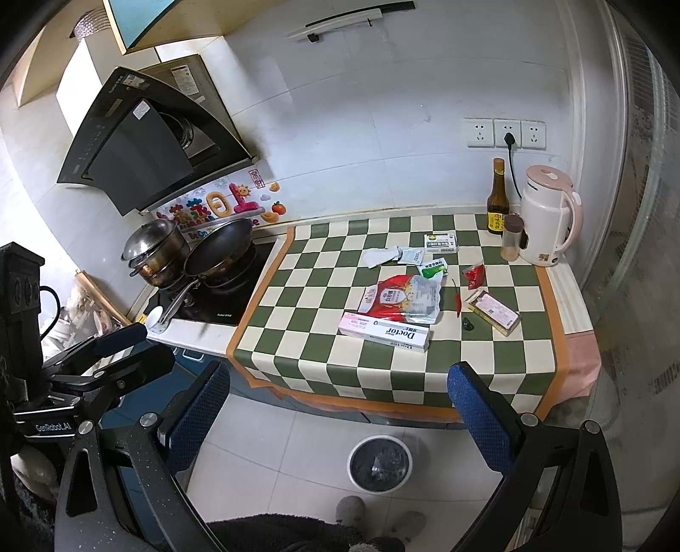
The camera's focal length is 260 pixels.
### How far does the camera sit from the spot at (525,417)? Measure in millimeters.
68 mm.

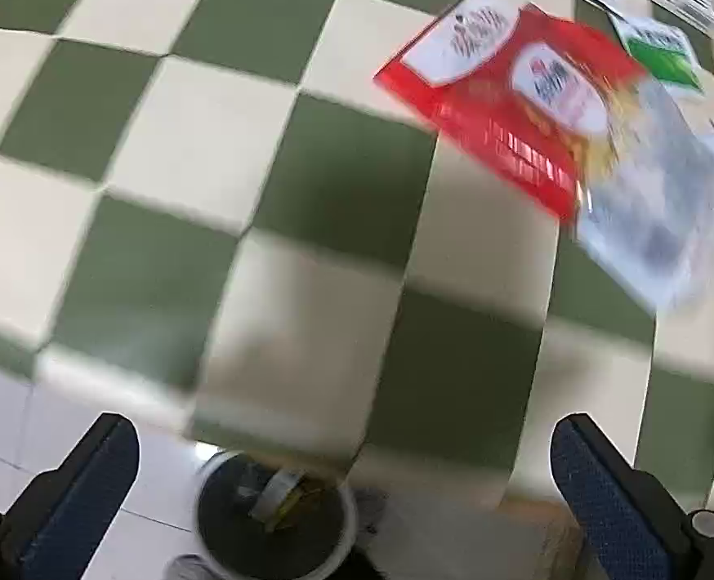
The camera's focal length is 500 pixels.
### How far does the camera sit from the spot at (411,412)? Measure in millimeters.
218 mm.

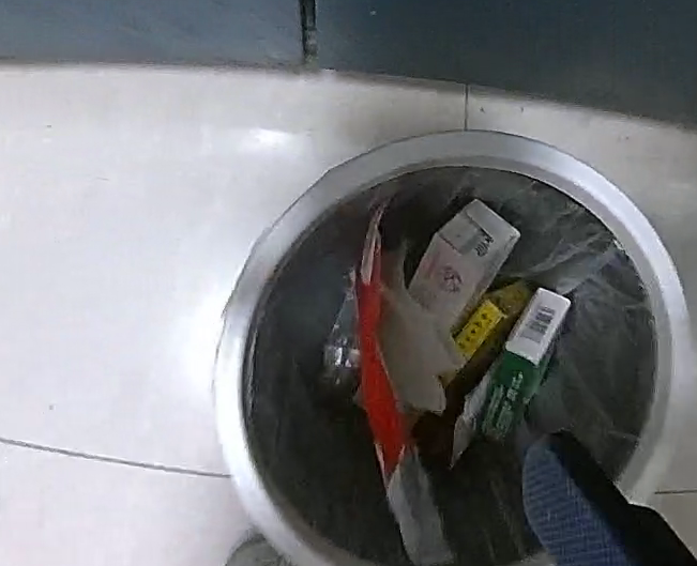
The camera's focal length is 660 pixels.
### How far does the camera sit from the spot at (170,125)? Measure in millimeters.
501 mm.

